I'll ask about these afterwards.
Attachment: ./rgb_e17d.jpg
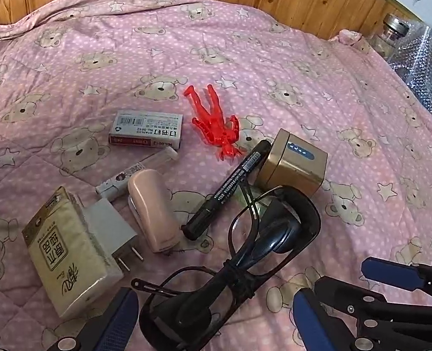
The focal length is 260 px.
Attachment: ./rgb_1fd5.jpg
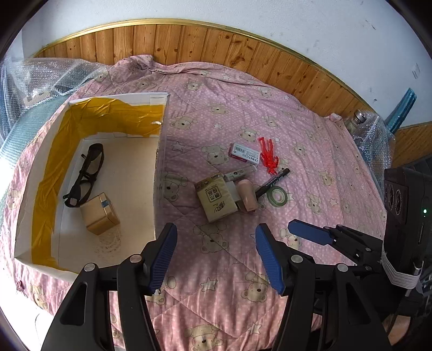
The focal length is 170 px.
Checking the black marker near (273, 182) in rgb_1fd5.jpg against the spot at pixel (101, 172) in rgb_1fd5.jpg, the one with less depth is the spot at pixel (101, 172) in rgb_1fd5.jpg.
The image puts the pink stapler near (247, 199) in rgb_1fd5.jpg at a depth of 301mm.
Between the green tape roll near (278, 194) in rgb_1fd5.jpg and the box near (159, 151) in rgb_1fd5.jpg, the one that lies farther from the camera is the green tape roll.
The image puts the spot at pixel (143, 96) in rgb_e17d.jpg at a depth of 295mm.
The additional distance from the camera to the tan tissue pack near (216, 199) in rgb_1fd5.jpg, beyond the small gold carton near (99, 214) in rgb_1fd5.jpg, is 77mm.
